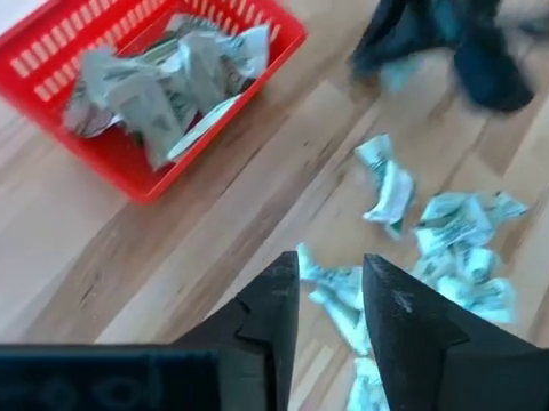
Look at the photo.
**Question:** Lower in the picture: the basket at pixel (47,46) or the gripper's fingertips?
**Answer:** the gripper's fingertips

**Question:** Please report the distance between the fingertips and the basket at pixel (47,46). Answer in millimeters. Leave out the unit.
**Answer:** 217

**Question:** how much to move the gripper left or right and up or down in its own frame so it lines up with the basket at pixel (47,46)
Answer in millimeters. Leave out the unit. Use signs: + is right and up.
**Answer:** [-156, 72]

